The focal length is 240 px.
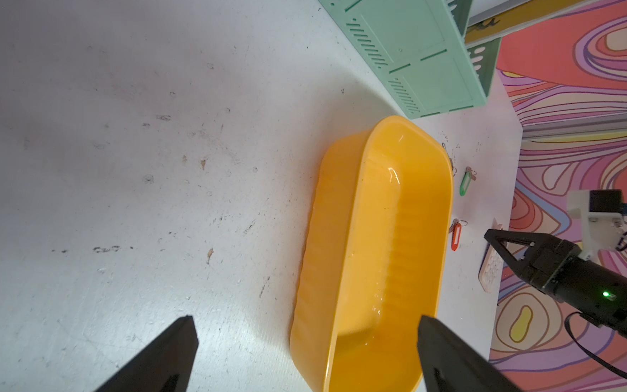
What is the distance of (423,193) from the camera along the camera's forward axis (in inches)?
11.70

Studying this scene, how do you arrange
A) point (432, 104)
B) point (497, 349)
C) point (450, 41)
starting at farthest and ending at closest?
point (497, 349) → point (432, 104) → point (450, 41)

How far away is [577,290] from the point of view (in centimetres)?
30.8

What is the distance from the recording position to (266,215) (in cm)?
20.1

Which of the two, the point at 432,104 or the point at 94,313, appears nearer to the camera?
the point at 94,313

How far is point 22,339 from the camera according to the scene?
0.380 ft

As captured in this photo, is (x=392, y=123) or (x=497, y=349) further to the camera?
(x=497, y=349)

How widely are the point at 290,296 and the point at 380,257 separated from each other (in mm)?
138

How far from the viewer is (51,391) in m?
0.123

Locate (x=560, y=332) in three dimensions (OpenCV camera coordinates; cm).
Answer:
(59.9, 31.0, 60.3)

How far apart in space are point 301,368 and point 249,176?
0.516ft

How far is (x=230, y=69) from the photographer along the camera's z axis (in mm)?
175

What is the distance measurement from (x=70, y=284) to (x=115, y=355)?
0.163 feet

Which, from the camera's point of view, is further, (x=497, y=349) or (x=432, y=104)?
(x=497, y=349)

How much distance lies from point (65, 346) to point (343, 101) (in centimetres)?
27.0

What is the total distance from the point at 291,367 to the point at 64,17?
287 mm

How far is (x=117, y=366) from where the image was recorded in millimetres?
142

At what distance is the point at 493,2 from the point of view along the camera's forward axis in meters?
0.251

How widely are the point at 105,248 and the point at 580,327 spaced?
2.981ft

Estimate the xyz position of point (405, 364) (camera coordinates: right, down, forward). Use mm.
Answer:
(100, 173, 266)

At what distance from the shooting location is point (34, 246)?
0.117m

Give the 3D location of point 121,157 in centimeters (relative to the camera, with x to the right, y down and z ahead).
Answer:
(-11.5, -2.1, 13.7)

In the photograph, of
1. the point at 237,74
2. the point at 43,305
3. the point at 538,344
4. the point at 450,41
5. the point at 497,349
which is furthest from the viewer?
the point at 497,349
